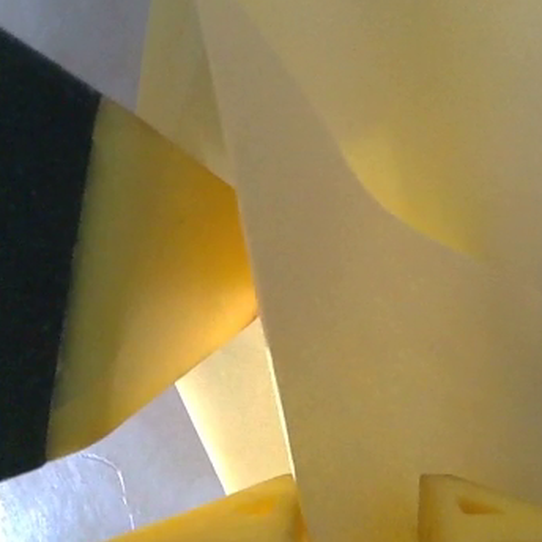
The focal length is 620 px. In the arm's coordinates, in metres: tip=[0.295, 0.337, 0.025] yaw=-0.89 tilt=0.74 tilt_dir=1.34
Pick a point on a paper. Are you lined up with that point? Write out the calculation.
Paper: at (396, 360)
Where the gripper would land if lowered vertically: (368, 505)
Gap right in the image ≈ 0.002 m
Gap up in the image ≈ 0.022 m
Image right, in the arm's axes = (cos(yaw), sin(yaw)) = (cos(-0.89), sin(-0.89)) = (0.629, -0.777)
Image up, in the arm's axes = (-sin(yaw), cos(yaw)) = (0.777, 0.629)
Move = gap right · image right + gap up · image up = 0.002 · (0.629, -0.777) + 0.022 · (0.777, 0.629) = (0.018, 0.012) m
New position = tip + move = (0.295, 0.337) + (0.018, 0.012) = (0.313, 0.349) m
Length of the move = √(0.018² + 0.012²) = 0.022 m
Lined up (within 0.02 m)? 0.022 ≥ 0.02, so no
